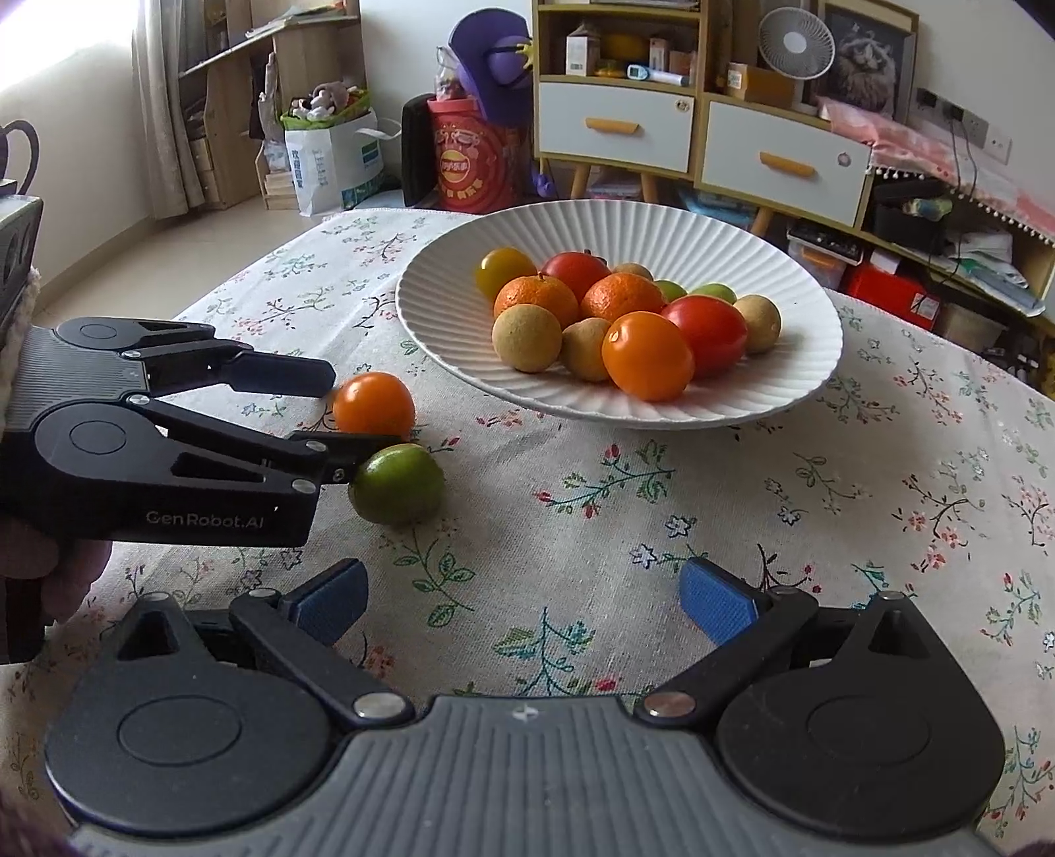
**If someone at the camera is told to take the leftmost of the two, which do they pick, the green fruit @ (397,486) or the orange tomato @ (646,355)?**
the green fruit

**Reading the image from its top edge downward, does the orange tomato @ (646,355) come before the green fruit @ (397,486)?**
yes

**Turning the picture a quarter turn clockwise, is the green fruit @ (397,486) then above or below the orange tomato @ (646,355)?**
above

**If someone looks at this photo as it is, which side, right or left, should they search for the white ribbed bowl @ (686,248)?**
right

